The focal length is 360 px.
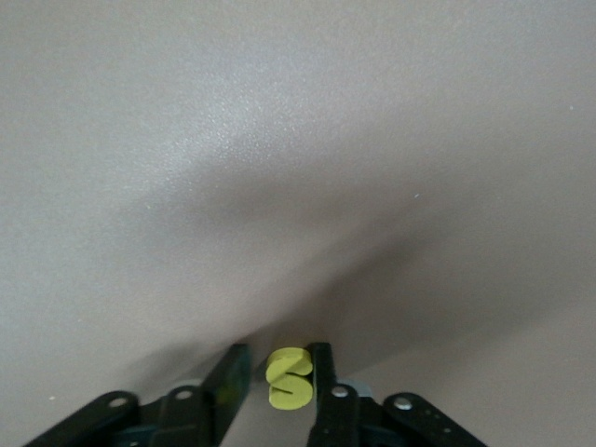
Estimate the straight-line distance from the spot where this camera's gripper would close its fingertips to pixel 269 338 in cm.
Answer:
1.8

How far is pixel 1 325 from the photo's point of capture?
0.147 meters

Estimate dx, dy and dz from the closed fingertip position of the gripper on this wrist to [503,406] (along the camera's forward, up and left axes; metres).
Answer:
(0.002, -0.021, -0.104)

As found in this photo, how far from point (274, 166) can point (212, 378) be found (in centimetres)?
8.2

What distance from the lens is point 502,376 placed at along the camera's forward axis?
0.537ft

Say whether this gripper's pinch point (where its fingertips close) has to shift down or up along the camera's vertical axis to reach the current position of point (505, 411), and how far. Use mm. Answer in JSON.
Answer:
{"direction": "down", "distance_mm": 23}

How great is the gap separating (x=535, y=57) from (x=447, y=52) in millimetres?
36

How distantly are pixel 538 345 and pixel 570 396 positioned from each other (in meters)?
0.032

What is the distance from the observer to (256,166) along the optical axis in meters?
0.143

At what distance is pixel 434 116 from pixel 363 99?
0.097 feet

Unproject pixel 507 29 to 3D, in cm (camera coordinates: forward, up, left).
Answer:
(14.1, 7.8, -8.2)

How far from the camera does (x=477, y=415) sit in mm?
166

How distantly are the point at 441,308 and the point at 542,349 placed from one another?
5.3cm

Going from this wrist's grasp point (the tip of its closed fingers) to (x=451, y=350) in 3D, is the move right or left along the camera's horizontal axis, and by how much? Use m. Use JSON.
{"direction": "right", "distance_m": 0.077}

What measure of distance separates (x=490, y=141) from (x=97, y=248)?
0.543 ft

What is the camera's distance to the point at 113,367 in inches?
6.01

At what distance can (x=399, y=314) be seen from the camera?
0.156 m

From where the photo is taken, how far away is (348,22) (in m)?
0.137

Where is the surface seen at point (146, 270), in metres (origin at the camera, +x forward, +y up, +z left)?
(0.147, -0.018, 0.063)

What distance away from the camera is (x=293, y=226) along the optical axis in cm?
14.8

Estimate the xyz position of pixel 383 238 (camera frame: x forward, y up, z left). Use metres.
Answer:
(0.150, -0.005, -0.034)

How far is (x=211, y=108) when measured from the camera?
13.9cm
